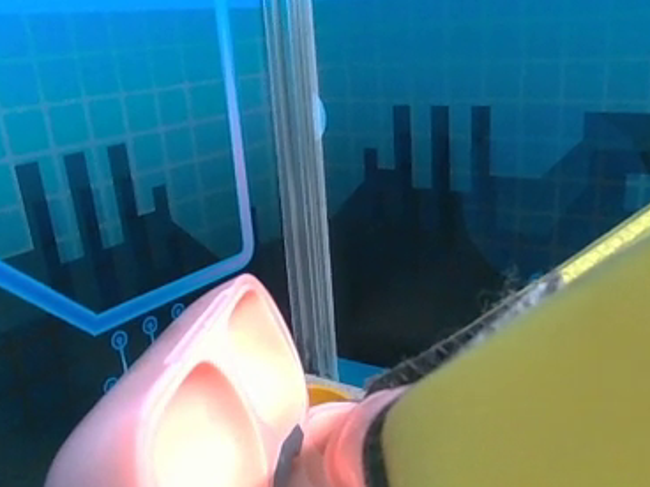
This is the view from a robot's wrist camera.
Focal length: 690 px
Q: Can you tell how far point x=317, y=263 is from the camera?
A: It's roughly 0.807 m from the lens.
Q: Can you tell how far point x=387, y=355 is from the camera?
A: It's roughly 0.812 m from the lens.
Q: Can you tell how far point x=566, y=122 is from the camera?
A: It's roughly 0.620 m from the lens.
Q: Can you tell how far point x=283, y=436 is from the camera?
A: It's roughly 0.085 m from the lens.
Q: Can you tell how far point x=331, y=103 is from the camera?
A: It's roughly 0.757 m from the lens.
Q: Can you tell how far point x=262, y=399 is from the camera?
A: It's roughly 0.086 m from the lens.
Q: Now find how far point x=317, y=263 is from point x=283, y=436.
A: Estimated: 0.722 m.
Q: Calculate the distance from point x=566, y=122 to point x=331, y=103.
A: The distance is about 0.254 m.
